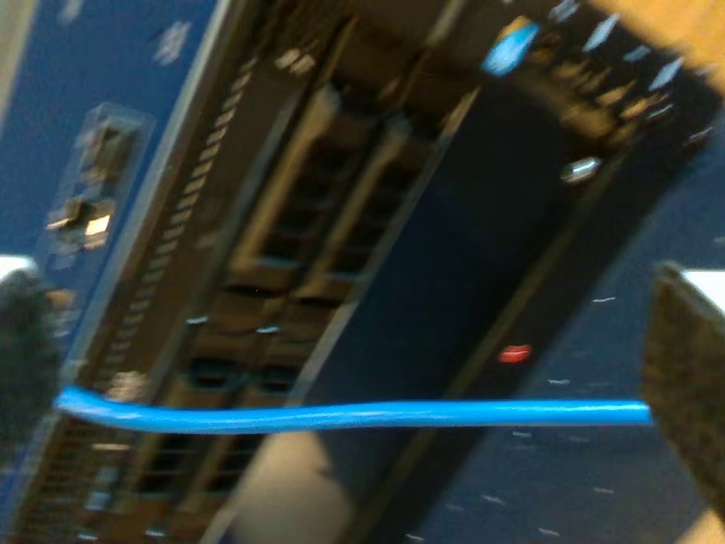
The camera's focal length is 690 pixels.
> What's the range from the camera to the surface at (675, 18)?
Approximately 0.367 meters.
